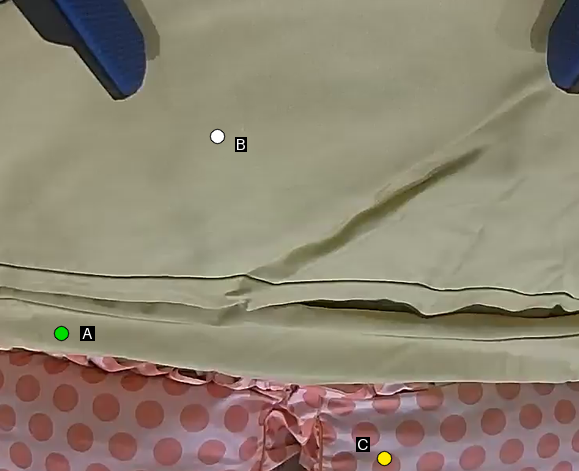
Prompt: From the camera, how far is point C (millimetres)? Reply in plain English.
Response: Roughly 442 mm.

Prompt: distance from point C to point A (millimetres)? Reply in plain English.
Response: The distance is about 325 mm.

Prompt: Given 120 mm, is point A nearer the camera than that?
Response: No

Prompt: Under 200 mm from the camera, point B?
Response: Yes

